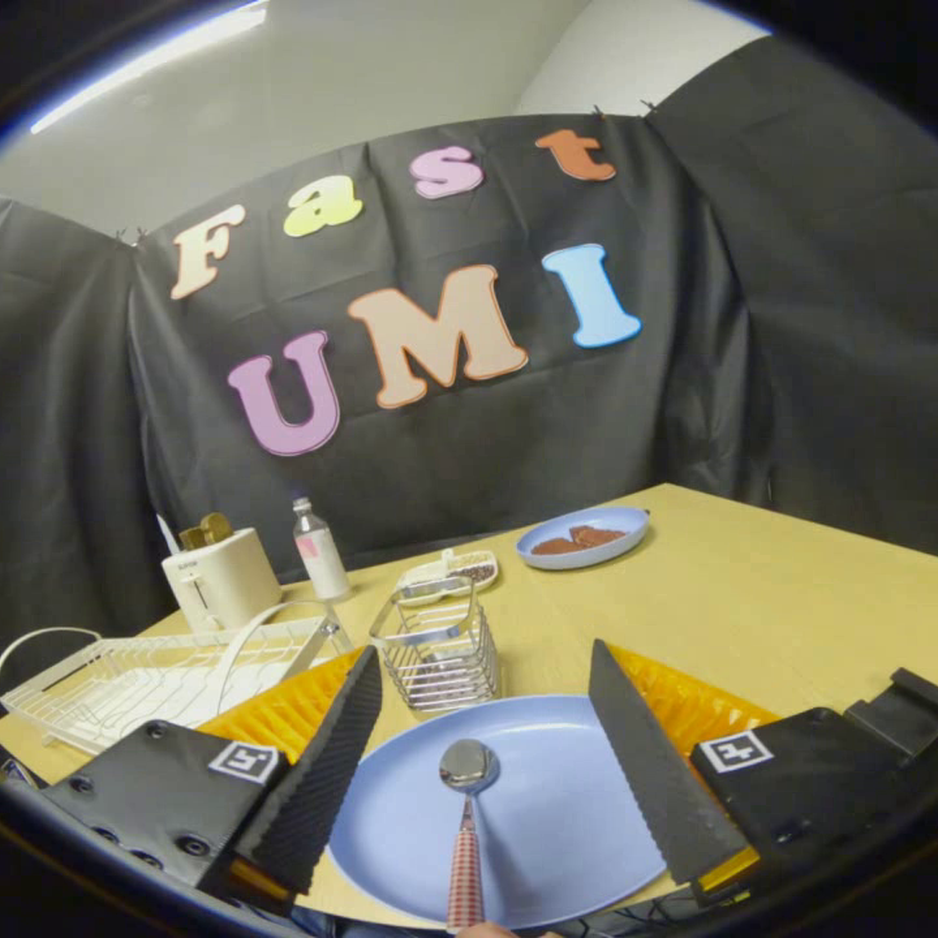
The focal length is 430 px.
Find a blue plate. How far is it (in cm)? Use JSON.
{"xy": [620, 519], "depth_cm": 61.7}
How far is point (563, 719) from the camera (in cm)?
23.9
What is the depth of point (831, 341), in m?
0.622
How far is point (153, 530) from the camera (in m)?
0.884
